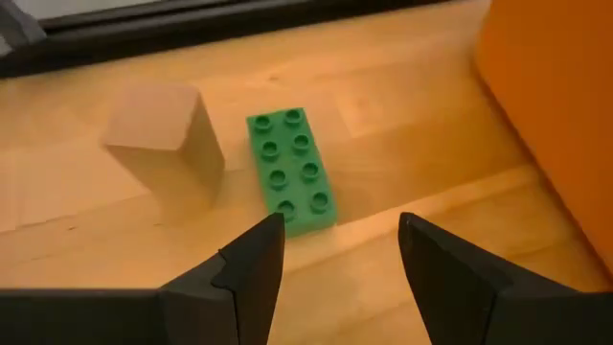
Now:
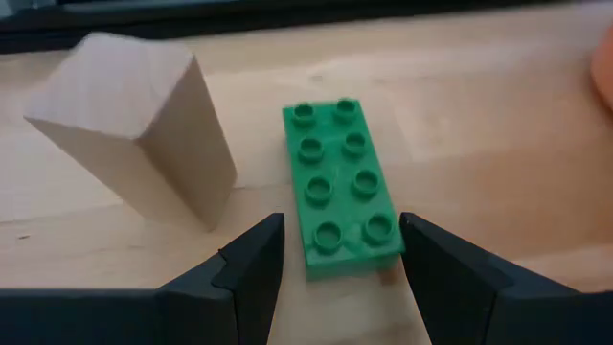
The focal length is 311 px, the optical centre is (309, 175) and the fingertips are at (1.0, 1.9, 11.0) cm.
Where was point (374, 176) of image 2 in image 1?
[316, 166]
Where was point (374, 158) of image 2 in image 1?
[316, 152]
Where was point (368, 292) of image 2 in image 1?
[315, 243]
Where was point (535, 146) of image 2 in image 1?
[435, 117]
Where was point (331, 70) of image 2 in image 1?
[284, 71]
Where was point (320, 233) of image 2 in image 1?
[280, 208]
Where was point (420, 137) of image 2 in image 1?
[355, 119]
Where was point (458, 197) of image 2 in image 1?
[385, 161]
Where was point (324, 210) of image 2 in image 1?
[281, 192]
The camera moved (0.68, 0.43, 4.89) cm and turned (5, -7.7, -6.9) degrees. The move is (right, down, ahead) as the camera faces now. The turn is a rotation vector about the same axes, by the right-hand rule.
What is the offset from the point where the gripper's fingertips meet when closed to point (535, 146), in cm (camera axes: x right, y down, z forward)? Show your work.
Match in image 1: (435, 117)
Lens distortion: small
Without the rotation = (435, 117) rotated by (-5, 7.7, 6.9) degrees = (490, 161)
Shift in x = 490 - 535 = -45 px
Pixels from centre = 490 - 309 = 181 px
Depth = (focal length * move right - pixels from centre * move ahead) / shift = (311 * 0.68 - 181 * 4.89) / (-45) = (211.48 - 885.09) / (-45) = -673.61 / (-45) = 15.0 cm
Right of the camera ~ 11.1 cm
Down from the camera ~ -1.4 cm
From the fingertips = (right, down, depth) - fingertips = (11.1, -1.4, 15.0) - (1.0, 1.9, 11.0) = (10.1, -3.3, 4.0) cm
Between the fingers? no
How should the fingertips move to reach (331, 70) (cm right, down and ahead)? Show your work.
Match in image 1: (284, 71)
Lens distortion: small
Without the rotation = (284, 71) rotated by (-5, 7.7, 6.9) degrees = (337, 101)
Shift in y = 101 - 70 = 31 px
Pixels from centre = 101 - 175 = -74 px
Depth = (focal length * move down - pixels from centre * move ahead) / shift = (311 * 0.43 - (-74) * 4.89) / 31 = (133.73 - (-361.86)) / 31 = 495.59 / 31 = 16.0 cm
Right of the camera = (x - centre x) * depth / focal length = (331 - 309) * 16.0 / 311 = 1.1 cm
Down from the camera = (y - centre y) * depth / focal length = (70 - 175) * 16.0 / 311 = -5.4 cm
From the fingertips = (right, down, depth) - fingertips = (1.1, -5.4, 16.0) - (1.0, 1.9, 11.0) = (0.1, -7.3, 5.0) cm
Between the fingers? no
